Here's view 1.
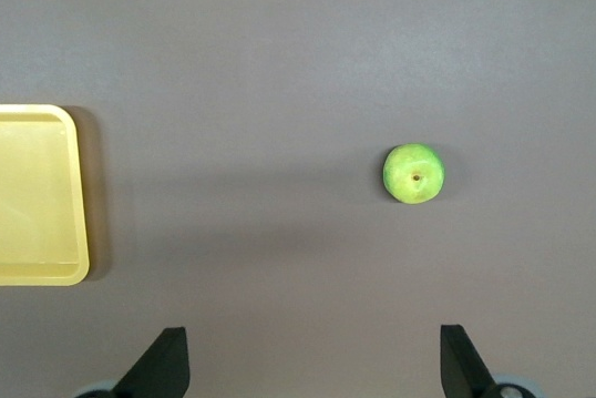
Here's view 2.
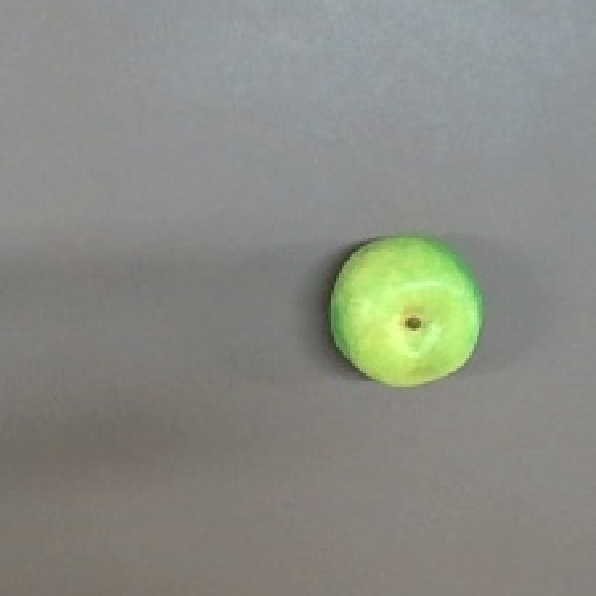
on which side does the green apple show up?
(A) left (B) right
(B) right
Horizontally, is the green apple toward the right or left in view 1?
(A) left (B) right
(B) right
